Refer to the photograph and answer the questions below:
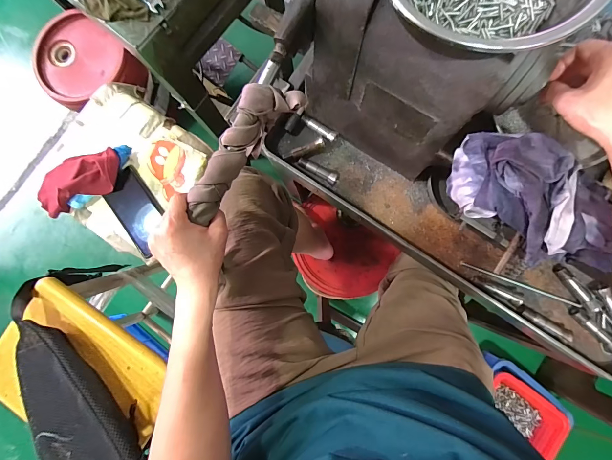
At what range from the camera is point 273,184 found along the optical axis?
510 mm

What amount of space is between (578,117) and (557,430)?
1.072 m

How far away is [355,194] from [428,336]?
257 millimetres

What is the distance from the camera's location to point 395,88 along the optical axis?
38.8 centimetres

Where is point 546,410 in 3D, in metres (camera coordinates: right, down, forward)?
(0.722, 0.542, 0.977)

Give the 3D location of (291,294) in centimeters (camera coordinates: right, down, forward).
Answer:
(-2.1, 9.2, 46.6)

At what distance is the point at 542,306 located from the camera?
53.8 cm

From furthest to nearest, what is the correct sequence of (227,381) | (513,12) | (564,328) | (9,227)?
(9,227) → (564,328) → (227,381) → (513,12)

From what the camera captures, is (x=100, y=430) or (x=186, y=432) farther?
(x=100, y=430)

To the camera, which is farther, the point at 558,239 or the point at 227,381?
the point at 227,381

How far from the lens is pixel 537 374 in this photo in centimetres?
110.5

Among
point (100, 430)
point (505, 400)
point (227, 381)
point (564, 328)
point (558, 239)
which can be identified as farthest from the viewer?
point (505, 400)

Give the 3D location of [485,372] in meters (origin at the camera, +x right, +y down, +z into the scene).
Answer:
(0.247, 0.196, 0.449)

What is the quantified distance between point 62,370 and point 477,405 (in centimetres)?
57.1

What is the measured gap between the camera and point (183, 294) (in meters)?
0.355

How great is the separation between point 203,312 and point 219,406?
0.093 metres

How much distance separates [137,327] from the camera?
3.774ft

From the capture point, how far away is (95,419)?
456mm

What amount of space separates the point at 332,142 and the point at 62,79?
0.969 m

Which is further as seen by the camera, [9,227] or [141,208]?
[9,227]

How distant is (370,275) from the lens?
0.863m

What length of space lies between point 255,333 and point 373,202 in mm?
300

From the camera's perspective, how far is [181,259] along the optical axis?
1.134ft
